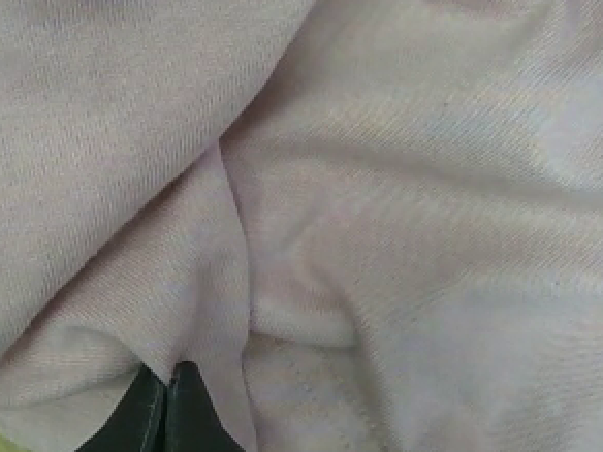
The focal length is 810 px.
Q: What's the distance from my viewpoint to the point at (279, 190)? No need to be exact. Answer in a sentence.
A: The distance between the lens and the point at (279, 190) is 15 centimeters.
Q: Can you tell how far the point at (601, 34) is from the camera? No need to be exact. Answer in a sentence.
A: Relative to the camera, the point at (601, 34) sits at a depth of 15 centimeters.
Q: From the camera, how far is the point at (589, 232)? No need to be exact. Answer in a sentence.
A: Along the camera's viewing axis, the point at (589, 232) is 15 centimeters out.
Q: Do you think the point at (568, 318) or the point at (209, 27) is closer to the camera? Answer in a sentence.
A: Out of the point at (568, 318) and the point at (209, 27), closest to the camera is the point at (209, 27).
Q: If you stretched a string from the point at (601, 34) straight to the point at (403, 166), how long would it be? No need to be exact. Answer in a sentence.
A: Measured point to point, the point at (601, 34) and the point at (403, 166) are 4 centimeters apart.
